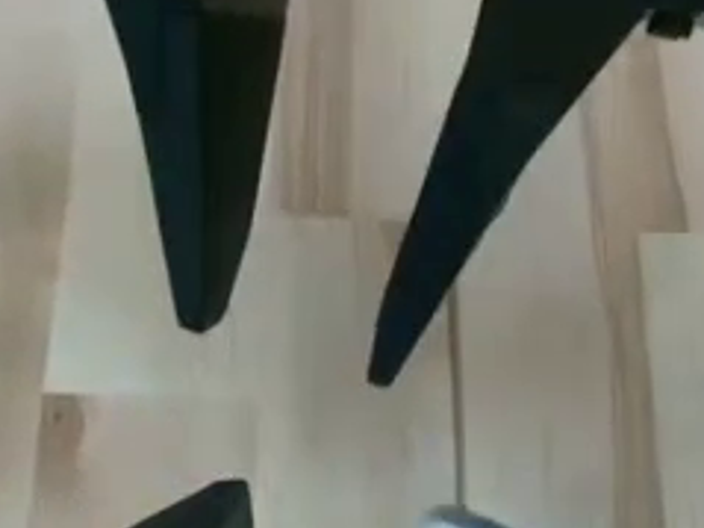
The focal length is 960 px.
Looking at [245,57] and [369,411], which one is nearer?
[245,57]

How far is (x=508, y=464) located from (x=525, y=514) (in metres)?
0.011

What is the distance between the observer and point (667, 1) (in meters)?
0.116

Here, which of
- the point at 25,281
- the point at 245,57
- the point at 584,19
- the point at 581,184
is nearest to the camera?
the point at 584,19

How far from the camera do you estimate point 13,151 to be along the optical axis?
0.732ft

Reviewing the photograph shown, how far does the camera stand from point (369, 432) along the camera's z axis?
7.92 inches

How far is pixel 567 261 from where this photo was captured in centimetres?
22.2

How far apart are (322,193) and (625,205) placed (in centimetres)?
7.3

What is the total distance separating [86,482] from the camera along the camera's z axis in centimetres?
19.3

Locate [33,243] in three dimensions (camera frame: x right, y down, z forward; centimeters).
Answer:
(-6.9, -0.4, 21.4)

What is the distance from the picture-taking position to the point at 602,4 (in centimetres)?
11.8

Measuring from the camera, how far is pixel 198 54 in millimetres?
143

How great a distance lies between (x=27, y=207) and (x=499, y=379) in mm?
111

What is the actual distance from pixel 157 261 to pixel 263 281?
0.077 feet

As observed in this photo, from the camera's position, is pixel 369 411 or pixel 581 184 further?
pixel 581 184

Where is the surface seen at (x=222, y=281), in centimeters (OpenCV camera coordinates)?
(-2.1, 0.3, 16.0)

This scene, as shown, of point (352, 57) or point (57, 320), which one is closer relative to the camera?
point (57, 320)

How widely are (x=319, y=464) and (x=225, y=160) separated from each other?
2.87 inches

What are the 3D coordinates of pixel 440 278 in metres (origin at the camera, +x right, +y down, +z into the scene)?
(0.014, 0.002, 0.144)

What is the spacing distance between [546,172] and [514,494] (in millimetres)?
80

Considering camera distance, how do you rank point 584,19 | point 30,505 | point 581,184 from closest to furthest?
point 584,19
point 30,505
point 581,184

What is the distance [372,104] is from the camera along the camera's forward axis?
0.236 metres

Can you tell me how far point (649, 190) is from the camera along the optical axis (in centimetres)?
23.2
